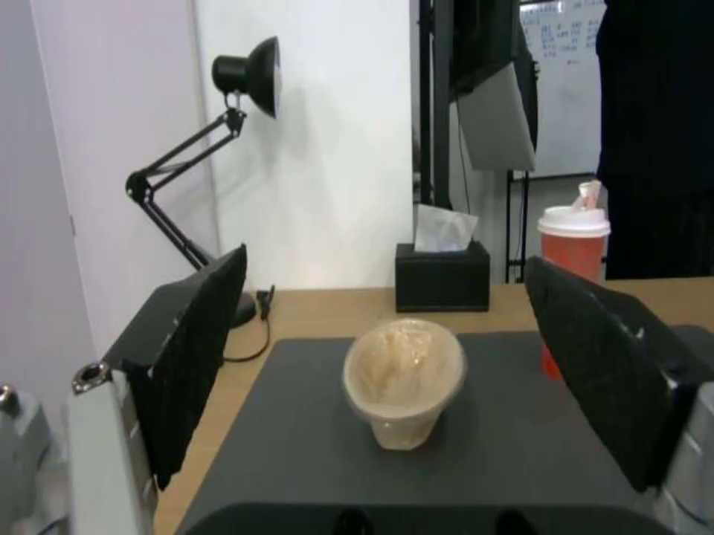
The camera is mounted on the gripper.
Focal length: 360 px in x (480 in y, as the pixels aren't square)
[request] The spot at pixel 320,293 — depth (centimeters)?
[reply] 94.5
[request] the spot at pixel 599,235 further from lens than the spot at pixel 513,490
Write 1 for yes and 0 for no.
[reply] 1
[request] The spot at pixel 599,235 is how far from the spot at pixel 513,490 (centimeters)?
[reply] 27.2
[request] Tell me the distance from the viewpoint to the spot at pixel 133,102. In centimeters, please.
[reply] 92.3
[request] What is the distance between the camera and the spot at pixel 134,65 (centimeters)?
[reply] 90.7
[request] distance from camera to the spot at pixel 592,137 (centimeters)?
[reply] 265.9
[request] Say the depth of the spot at pixel 684,477. In centimeters, please.
[reply] 7.3
